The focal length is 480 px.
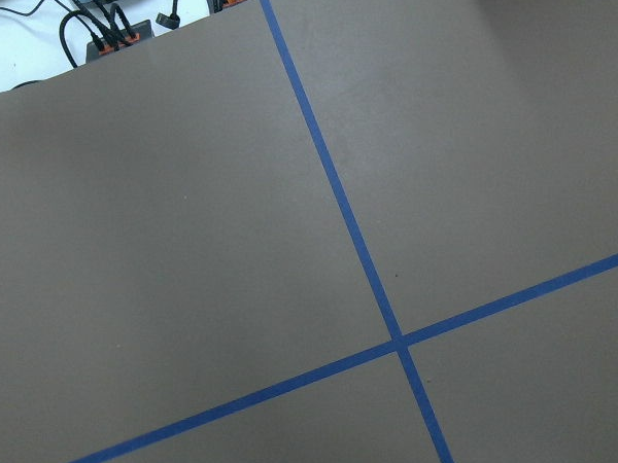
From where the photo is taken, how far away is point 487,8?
0.499m

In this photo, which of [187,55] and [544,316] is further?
[187,55]

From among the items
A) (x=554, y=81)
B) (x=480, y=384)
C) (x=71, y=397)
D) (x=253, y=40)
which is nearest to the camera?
(x=480, y=384)

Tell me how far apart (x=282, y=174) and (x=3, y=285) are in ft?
0.989

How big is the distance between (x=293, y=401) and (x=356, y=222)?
6.83 inches

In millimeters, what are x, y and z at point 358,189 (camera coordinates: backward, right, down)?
(-463, 48, -41)

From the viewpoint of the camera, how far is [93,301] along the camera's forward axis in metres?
0.461

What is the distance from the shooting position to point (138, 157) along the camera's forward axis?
495 millimetres

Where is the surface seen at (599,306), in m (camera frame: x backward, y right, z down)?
(-0.415, 0.253, 0.065)

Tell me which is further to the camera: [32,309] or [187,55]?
[187,55]

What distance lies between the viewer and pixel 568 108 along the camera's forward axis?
0.463 metres

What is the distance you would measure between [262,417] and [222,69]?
0.354 metres

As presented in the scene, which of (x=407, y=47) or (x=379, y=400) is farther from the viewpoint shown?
(x=407, y=47)

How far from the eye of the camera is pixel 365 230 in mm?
452

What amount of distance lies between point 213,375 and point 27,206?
0.267 meters

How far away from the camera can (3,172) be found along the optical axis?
507 mm

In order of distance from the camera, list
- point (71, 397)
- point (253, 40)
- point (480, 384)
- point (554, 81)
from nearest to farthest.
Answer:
point (480, 384)
point (71, 397)
point (554, 81)
point (253, 40)

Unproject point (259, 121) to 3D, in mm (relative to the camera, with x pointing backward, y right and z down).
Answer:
(-492, -52, -113)

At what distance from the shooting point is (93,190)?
0.491m

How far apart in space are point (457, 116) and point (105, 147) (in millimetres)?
364

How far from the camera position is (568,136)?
45.6 cm

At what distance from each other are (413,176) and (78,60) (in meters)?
0.494

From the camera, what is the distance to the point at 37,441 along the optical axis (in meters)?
0.432
